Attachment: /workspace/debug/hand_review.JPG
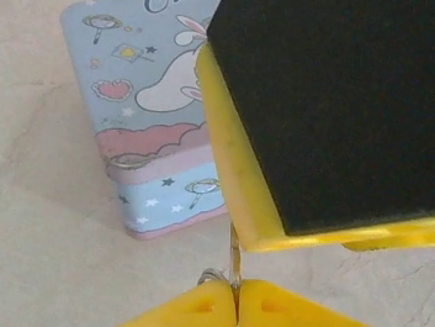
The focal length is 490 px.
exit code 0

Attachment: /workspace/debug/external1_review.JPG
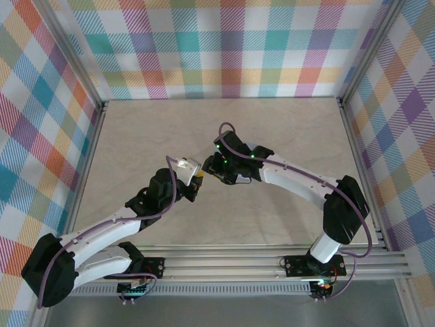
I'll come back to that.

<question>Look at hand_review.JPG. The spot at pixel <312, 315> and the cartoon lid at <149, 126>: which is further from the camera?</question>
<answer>I think the cartoon lid at <149, 126>.</answer>
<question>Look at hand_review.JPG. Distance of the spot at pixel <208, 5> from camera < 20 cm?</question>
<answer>no</answer>
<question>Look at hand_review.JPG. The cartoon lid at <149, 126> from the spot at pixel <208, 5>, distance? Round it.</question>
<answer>Around 10 cm, point to point.</answer>
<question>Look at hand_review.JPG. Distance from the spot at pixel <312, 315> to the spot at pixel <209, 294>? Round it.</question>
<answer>That's roughly 2 cm.</answer>
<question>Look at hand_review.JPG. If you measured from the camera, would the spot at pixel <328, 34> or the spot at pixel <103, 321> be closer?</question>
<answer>The spot at pixel <328, 34> is closer to the camera.</answer>
